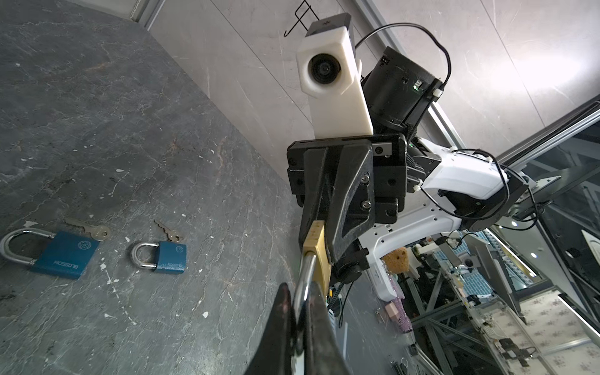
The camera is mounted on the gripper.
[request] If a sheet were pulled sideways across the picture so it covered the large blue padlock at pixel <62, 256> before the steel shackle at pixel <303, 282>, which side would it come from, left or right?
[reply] left
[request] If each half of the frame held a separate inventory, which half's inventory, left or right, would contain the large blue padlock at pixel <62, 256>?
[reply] left
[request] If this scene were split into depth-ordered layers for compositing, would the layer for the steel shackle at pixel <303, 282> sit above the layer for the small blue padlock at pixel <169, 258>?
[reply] yes
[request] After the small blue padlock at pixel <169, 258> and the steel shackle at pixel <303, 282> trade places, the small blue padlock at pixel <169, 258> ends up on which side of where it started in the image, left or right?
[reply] right
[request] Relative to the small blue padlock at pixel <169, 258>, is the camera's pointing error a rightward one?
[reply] yes
